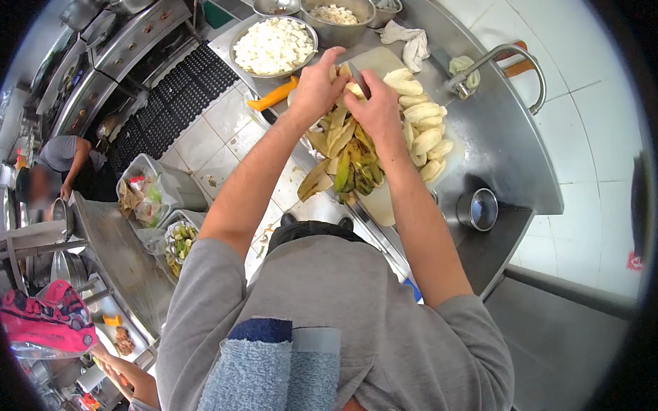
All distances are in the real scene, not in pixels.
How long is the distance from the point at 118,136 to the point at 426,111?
1.952 m

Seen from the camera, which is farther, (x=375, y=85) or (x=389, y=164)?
(x=389, y=164)

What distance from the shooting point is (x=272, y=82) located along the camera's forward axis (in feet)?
1.571

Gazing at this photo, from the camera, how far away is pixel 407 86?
16.45 inches

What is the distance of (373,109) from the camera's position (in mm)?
310

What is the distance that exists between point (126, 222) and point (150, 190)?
0.213m

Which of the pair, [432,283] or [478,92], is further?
[478,92]

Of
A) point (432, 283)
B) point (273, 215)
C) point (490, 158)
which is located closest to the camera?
point (432, 283)

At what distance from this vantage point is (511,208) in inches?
27.59

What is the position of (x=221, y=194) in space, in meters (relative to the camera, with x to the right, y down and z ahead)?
(-0.147, -0.016, 0.276)

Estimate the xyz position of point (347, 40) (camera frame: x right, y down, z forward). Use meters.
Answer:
(0.057, -0.427, 0.447)

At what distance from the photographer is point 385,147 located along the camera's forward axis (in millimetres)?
332

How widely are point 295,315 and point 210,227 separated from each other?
16.2 centimetres

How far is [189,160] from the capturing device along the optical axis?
117.8cm

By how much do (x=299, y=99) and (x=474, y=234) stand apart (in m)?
0.881

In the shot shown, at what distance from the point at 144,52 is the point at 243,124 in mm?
880

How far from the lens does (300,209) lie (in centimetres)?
126.6

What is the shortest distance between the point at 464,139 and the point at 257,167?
2.616 ft

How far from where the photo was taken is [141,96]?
1003 mm

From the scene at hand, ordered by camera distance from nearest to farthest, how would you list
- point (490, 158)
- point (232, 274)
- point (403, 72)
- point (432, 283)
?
point (232, 274) → point (432, 283) → point (403, 72) → point (490, 158)

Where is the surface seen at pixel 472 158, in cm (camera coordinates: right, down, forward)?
(59.8, -19.4, 74.9)

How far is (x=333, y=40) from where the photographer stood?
0.444 metres

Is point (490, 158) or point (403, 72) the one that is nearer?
point (403, 72)
